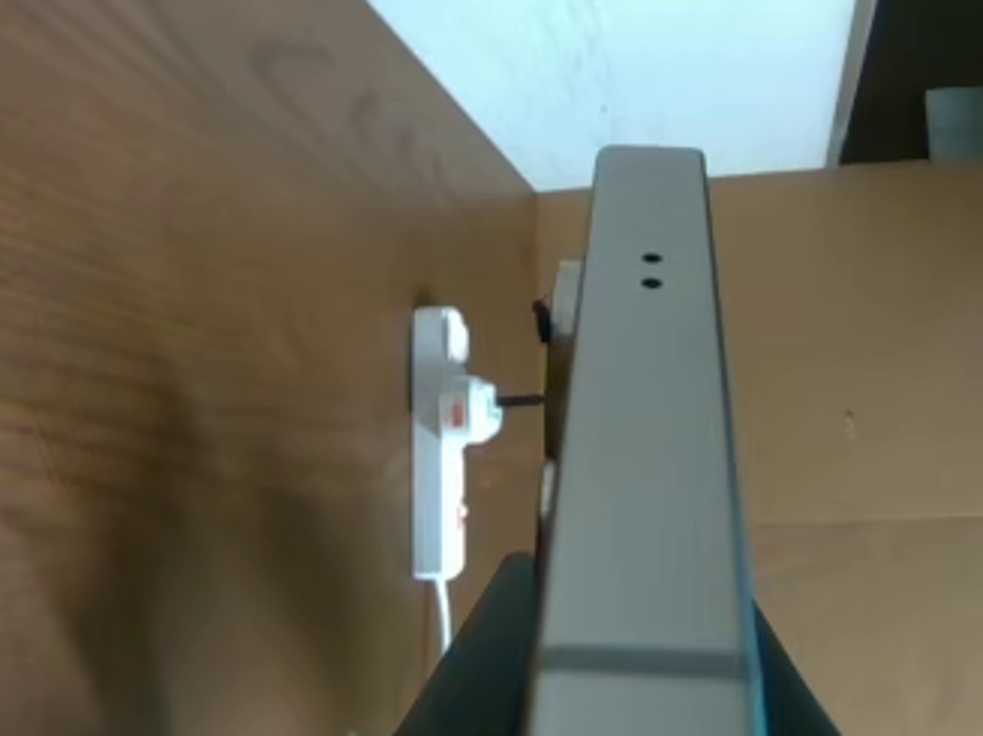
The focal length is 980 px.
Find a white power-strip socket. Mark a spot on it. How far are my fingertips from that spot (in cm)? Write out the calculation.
Where the fingertips would meet: at (608, 605), depth ≈ 9.5 cm
White power-strip socket: at (452, 398), depth ≈ 73.5 cm
Ahead = object depth - fingertip depth = 73.5 - 9.5 = 64.0 cm
Right of the fingertips ≈ -12.4 cm
Down from the fingertips ≈ 7.0 cm
Distance = sqrt(ahead^2 + right^2 + down^2) = sqrt(64.0^2 + (-12.4)^2 + 7.0^2) = 65.6 cm
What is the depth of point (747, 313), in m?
1.149
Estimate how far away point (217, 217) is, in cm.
48.9
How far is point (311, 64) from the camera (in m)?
0.611
